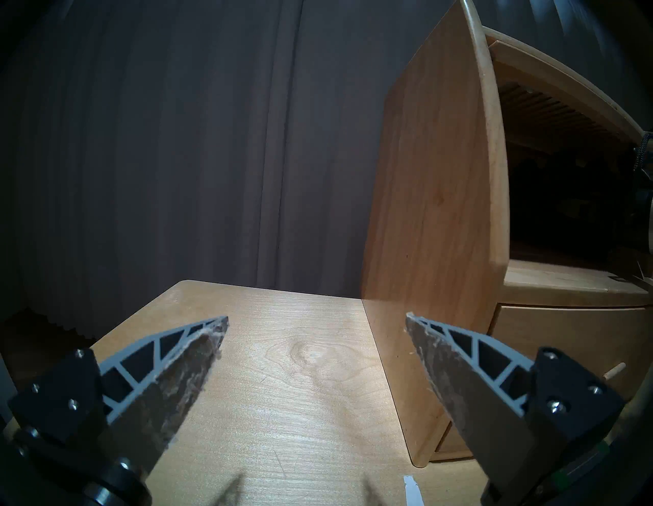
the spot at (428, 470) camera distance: 0.176 m.
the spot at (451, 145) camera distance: 0.187 m.
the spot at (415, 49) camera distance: 0.844 m.
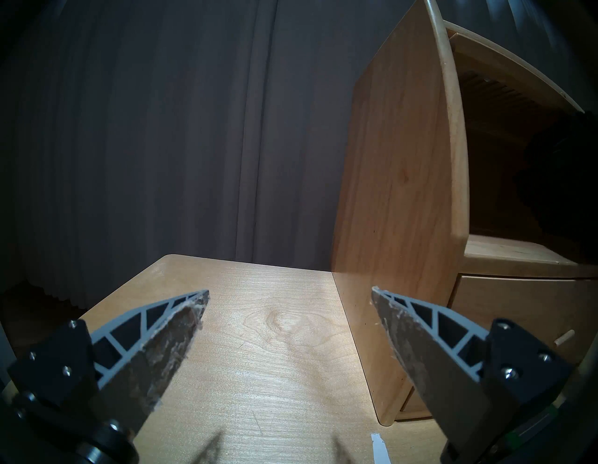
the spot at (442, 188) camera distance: 0.144 m.
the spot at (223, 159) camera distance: 0.935 m.
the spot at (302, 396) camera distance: 0.210 m.
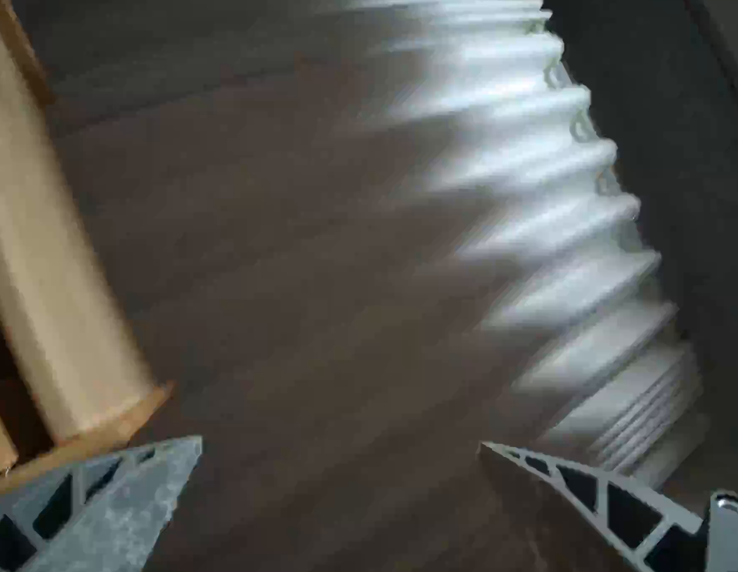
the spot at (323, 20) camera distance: 1.193 m.
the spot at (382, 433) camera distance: 1.057 m.
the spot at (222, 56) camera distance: 1.057 m.
